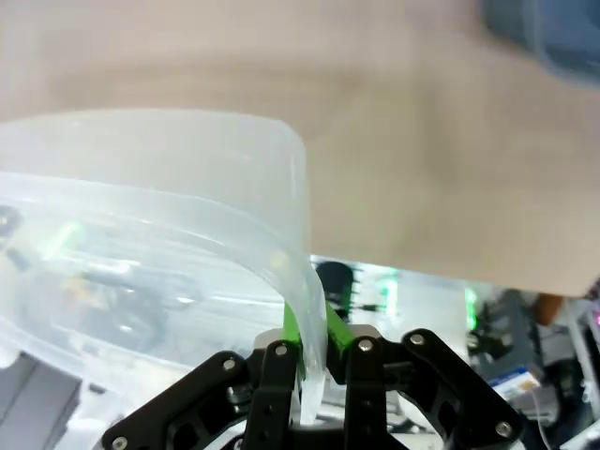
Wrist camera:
**From the viewpoint of this shot, is pixel (487, 371) under 90 cm away?**
No.

**What's the z-distance of pixel (416, 301) from the camera? Use a full sentence.**
Pixel (416, 301) has a depth from the camera of 51.6 cm.

**distance camera pixel (395, 37)
Use a full sentence.**
The range from the camera to pixel (395, 37) is 24.5 cm.

**Give the 3D distance separating pixel (395, 37) and pixel (532, 389). Use a full sentence.**
The actual distance between pixel (395, 37) and pixel (532, 389) is close to 166.3 cm.

**Camera distance of pixel (316, 175)? Use a full sentence.**
The photo places pixel (316, 175) at a depth of 34.0 cm.

**How much farther than pixel (434, 50) is pixel (532, 389) from the camera? Use a full sentence.**
The depth offset of pixel (532, 389) relative to pixel (434, 50) is 96.8 cm.

**Camera distance of pixel (522, 338)? Use a full sentence.**
Pixel (522, 338) is at a depth of 129.6 cm.

**Roughly how far is pixel (522, 338) from pixel (487, 371) in the actual scene? Use a full sentence.**
Pixel (522, 338) and pixel (487, 371) sit about 22.9 cm from each other.

